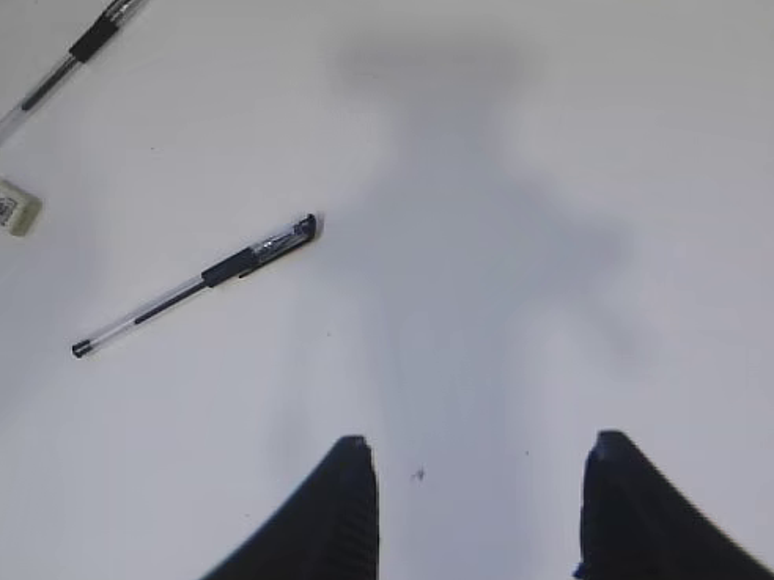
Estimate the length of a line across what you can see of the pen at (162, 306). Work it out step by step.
Physical size: about 15.1 cm
Opposite edges: (75, 353), (316, 224)
Apparent size = sqrt((316 - 75)^2 + (353 - 224)^2) = 273 px
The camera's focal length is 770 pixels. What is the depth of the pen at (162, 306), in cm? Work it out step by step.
Distance from the camera = focal length * physical size / apparent size = 770 * 15.1 / 273 = 42.6 cm
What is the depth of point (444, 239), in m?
0.41
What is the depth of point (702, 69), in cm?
40.7
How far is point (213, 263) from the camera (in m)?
0.43
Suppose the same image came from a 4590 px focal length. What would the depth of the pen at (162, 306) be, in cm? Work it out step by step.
Distance from the camera = focal length * physical size / apparent size = 4590 * 15.1 / 273 = 253.9 cm
